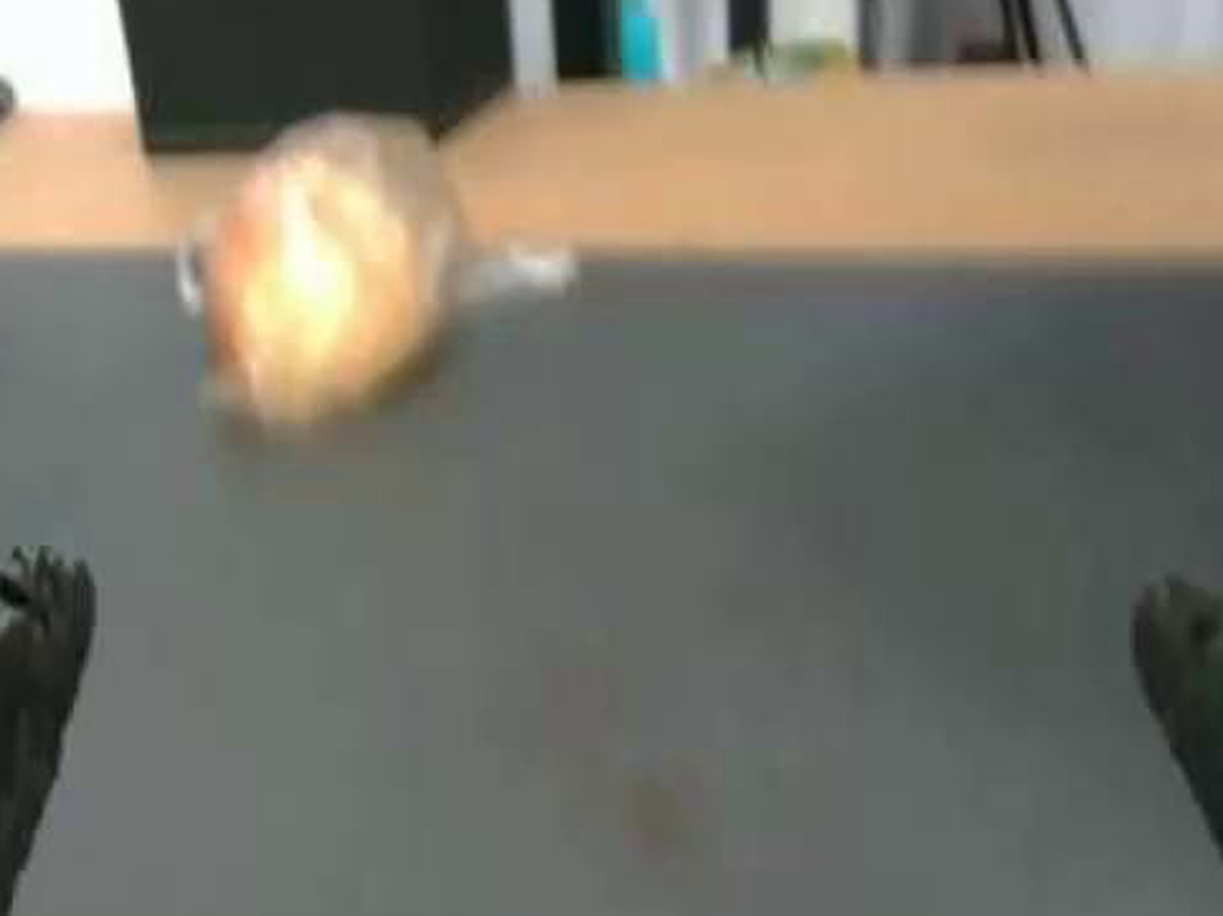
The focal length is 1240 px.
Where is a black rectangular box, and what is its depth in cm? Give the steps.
Location: (361, 1)
Opposite edges: (128, 39), (506, 0)
Span in the image = sqrt((506 - 128)**2 + (39 - 0)**2) = 380 px
Actual span ~ 22.3 cm
Distance = focal length * actual span / span in the image = 1240 * 22.3 / 380 = 72.8 cm
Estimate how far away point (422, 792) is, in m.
0.279
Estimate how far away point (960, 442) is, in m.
0.356
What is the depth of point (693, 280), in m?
0.478
